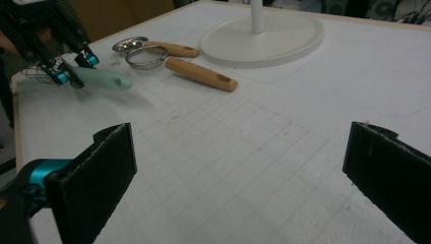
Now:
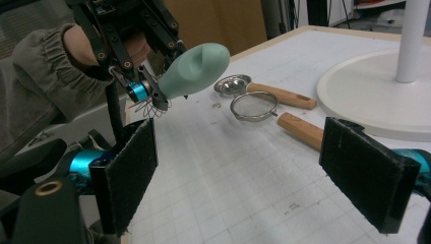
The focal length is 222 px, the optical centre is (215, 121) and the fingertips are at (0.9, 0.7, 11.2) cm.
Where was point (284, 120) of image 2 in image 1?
[170, 62]
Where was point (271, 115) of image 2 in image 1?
[162, 61]
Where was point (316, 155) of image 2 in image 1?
[194, 85]
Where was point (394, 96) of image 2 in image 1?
[252, 42]
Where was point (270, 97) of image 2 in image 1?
[162, 49]
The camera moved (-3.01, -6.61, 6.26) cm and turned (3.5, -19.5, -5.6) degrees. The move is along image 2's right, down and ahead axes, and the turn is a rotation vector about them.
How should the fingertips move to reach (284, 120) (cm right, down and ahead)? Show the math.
In image 1: (170, 62)
Lens distortion: small
Without the rotation = (170, 62) rotated by (-3.5, 19.5, 5.6) degrees = (252, 76)
Parallax in y = 76 - 120 = -44 px
Pixels from centre = 76 - 121 = -45 px
Depth = (focal length * move down - pixels from centre * move ahead) / parallax = (222 * (-6.61) - (-45) * 6.26) / (-44) = (-1467.42 - (-281.7)) / (-44) = -1185.72 / (-44) = 26.9 cm
Right of the camera = (x - centre x) * depth / focal length = (284 - 215) * 26.9 / 222 = 8.4 cm
Down from the camera = (y - centre y) * depth / focal length = (120 - 121) * 26.9 / 222 = -0.1 cm
From the fingertips = (right, down, depth) - fingertips = (8.4, -0.1, 26.9) - (0.9, 0.7, 11.2) = (7.5, -0.8, 15.7) cm
Is that point where the fingertips would close? no
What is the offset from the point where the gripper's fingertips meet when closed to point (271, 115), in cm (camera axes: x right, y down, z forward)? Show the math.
In image 1: (162, 61)
Lens distortion: small
Without the rotation = (162, 61) rotated by (-3.5, 19.5, 5.6) degrees = (244, 75)
Parallax in y = 75 - 115 = -40 px
Pixels from centre = 75 - 121 = -46 px
Depth = (focal length * move down - pixels from centre * move ahead) / parallax = (222 * (-6.61) - (-46) * 6.26) / (-40) = (-1467.42 - (-287.96)) / (-40) = -1179.46 / (-40) = 29.5 cm
Right of the camera = (x - centre x) * depth / focal length = (271 - 215) * 29.5 / 222 = 7.4 cm
Down from the camera = (y - centre y) * depth / focal length = (115 - 121) * 29.5 / 222 = -0.8 cm
From the fingertips = (right, down, depth) - fingertips = (7.4, -0.8, 29.5) - (0.9, 0.7, 11.2) = (6.5, -1.5, 18.3) cm
Is that point where the fingertips would close? no
